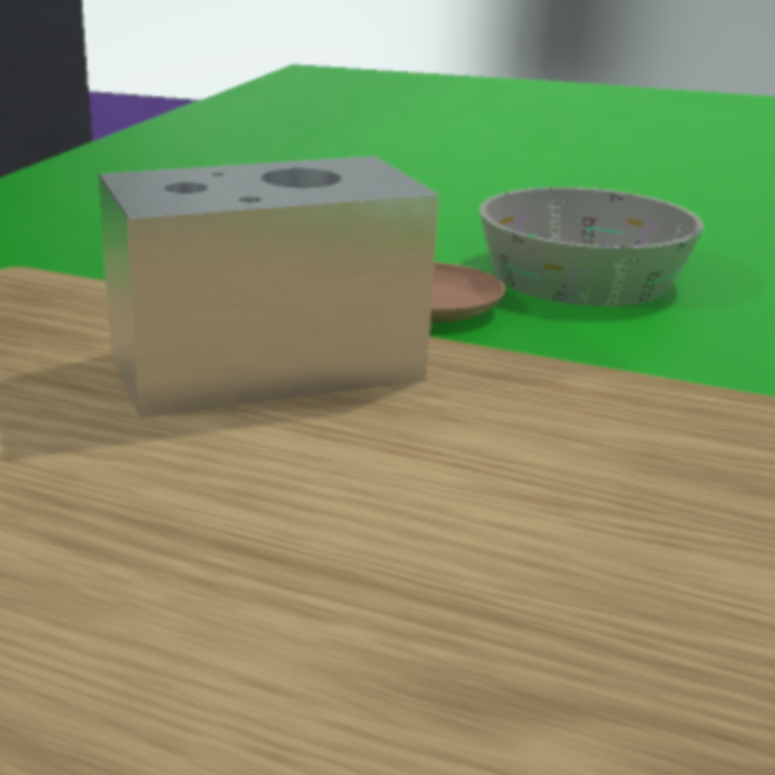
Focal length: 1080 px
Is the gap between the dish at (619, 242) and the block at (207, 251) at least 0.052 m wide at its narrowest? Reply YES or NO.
YES
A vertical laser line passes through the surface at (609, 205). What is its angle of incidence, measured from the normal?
approximately 75°
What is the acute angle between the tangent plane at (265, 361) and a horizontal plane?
approximately 90°
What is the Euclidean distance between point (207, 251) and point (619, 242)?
approximately 0.269 m
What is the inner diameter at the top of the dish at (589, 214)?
approximately 0.096 m
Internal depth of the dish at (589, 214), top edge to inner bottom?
approximately 0.027 m
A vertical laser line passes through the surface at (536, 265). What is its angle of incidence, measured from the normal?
approximately 72°
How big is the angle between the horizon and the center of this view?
approximately 25°
